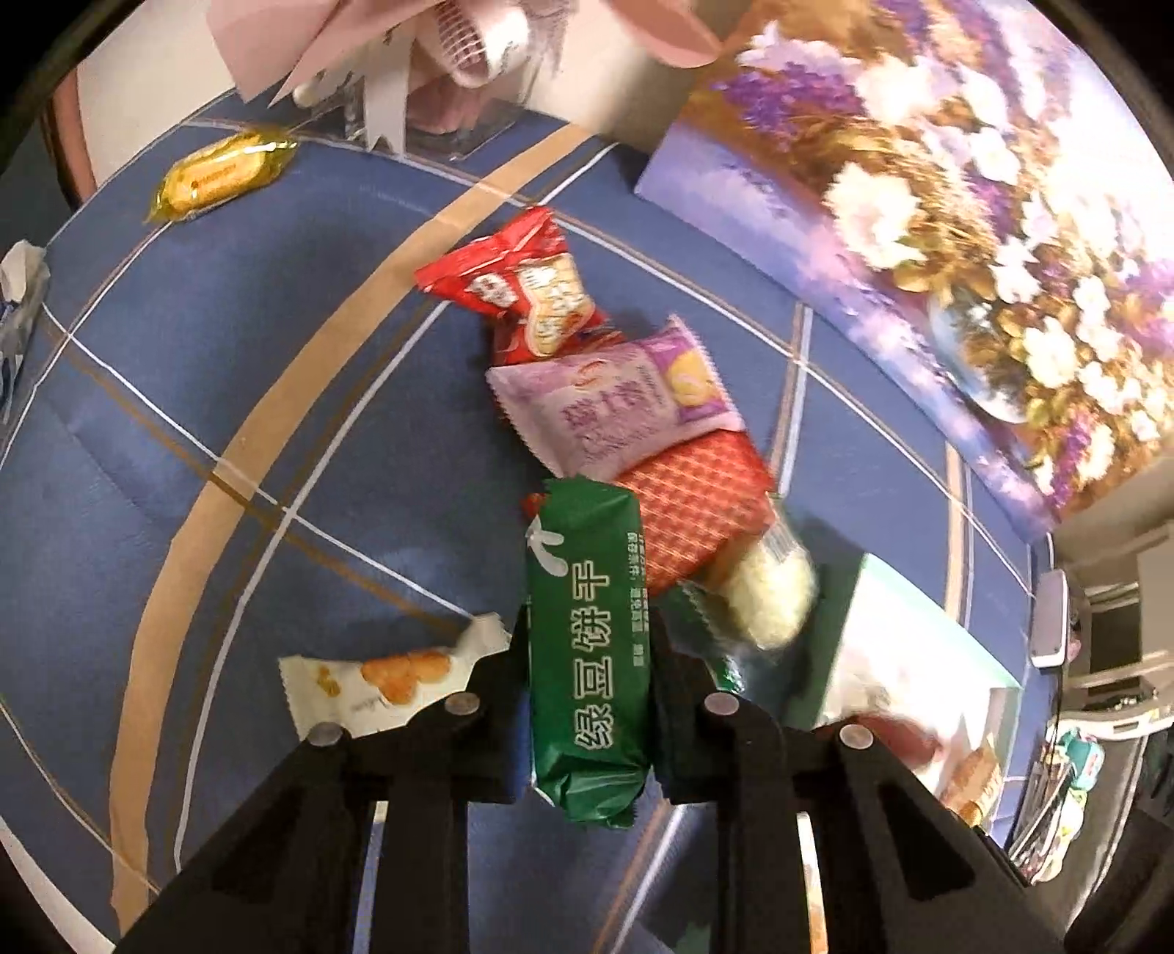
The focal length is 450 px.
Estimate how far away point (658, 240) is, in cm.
26.1
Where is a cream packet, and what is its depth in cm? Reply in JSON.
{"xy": [368, 697], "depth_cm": 13.0}
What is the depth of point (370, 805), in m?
0.063
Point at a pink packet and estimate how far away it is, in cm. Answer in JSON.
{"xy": [593, 415], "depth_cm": 16.5}
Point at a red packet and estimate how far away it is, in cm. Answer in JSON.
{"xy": [515, 276], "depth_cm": 15.5}
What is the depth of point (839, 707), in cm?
17.6
